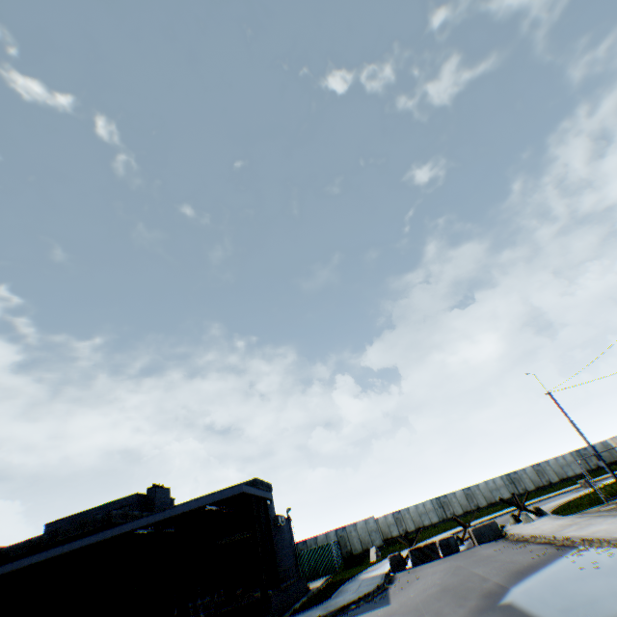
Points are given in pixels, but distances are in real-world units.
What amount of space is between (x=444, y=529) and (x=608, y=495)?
22.3m

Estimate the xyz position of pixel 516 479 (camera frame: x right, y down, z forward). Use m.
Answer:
(30.77, 25.34, 45.69)

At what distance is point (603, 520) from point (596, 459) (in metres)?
17.7

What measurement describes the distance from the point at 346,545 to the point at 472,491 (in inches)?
895

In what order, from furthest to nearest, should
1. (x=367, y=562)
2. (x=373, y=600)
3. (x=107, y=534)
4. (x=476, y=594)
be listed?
(x=367, y=562) > (x=107, y=534) > (x=373, y=600) > (x=476, y=594)

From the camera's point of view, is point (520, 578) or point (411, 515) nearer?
point (520, 578)

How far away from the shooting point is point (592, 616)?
19.4 feet

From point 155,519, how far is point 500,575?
53.7 feet

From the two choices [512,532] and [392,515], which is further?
[392,515]

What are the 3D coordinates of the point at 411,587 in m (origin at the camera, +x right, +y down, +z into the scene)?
(4.48, 12.19, 13.47)

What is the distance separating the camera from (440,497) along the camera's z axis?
46.2 meters

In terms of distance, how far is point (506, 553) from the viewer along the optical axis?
1370cm

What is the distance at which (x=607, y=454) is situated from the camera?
45312mm

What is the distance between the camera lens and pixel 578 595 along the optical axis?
705 centimetres

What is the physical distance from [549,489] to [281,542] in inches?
1420

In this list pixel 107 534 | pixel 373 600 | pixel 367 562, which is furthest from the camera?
pixel 367 562

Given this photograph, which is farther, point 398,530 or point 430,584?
point 398,530

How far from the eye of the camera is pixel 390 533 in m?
44.9

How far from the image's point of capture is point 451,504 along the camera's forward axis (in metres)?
45.5

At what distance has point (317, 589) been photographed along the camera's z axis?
23.0 meters

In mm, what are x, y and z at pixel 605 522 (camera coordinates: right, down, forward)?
(11742, 8431, 12180)

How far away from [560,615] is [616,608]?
1.03m

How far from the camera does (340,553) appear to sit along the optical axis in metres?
34.4
